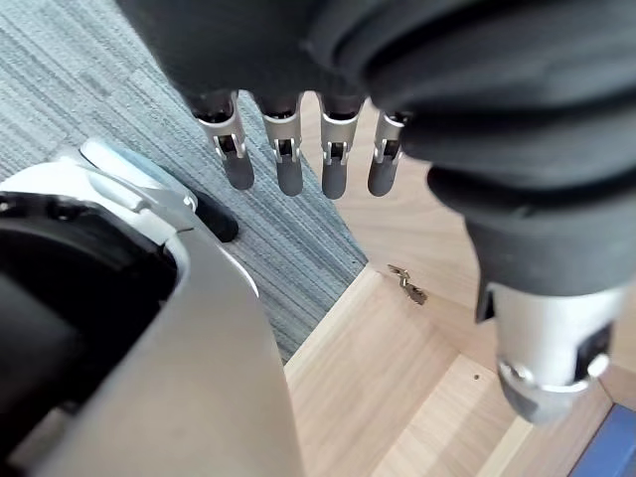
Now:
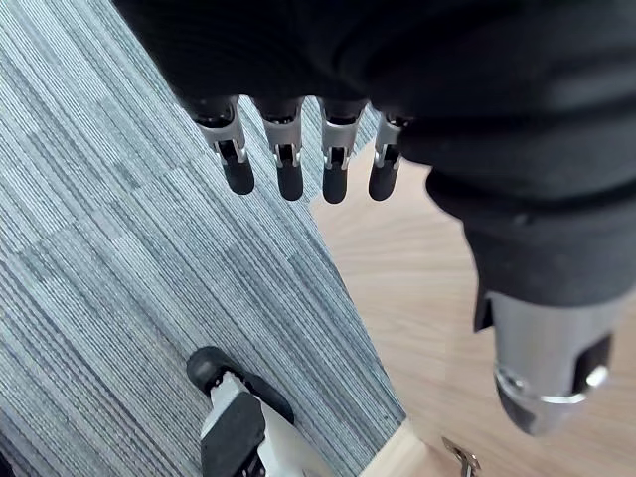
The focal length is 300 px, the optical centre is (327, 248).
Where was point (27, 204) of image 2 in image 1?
[18, 125]
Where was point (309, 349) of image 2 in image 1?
[289, 220]
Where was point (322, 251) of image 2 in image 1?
hidden
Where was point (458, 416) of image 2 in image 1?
[393, 246]
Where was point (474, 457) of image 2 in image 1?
[406, 271]
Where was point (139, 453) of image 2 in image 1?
hidden
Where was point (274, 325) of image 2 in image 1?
[258, 205]
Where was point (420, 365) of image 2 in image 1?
[368, 217]
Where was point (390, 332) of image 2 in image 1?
[346, 197]
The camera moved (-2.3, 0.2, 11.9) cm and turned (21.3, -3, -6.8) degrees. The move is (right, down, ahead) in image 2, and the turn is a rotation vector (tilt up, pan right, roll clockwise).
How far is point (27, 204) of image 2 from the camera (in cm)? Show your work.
Match in image 1: (18, 125)
Lens distortion: small
With the camera's turn undone = (18, 125) rotated by (-21.3, 3, 6.8) degrees = (82, 216)
Shift in x = 82 − 27 = 55 px
Pixels from centre = 82 − 327 = -245 px
Depth = (focal length × move right − pixels from centre × move ahead) / shift = (300 × (-2.3) − (-245) × 11.9) / 55 = (-690 − (-2915.5)) / 55 = 2225.5 / 55 = 40.5 cm
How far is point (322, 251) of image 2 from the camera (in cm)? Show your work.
Match in image 1: hidden, so can't triangulate
Estimated depth ≈ 54.0 cm
